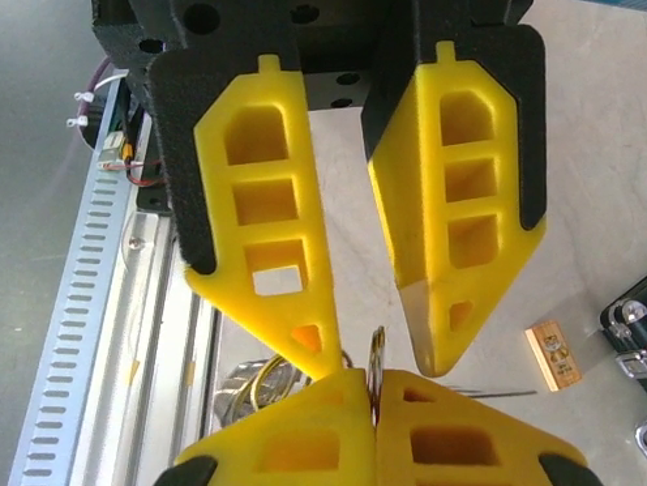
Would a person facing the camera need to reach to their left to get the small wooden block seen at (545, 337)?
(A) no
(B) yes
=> B
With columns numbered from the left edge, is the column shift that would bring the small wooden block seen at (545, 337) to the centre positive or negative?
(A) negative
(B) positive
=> A
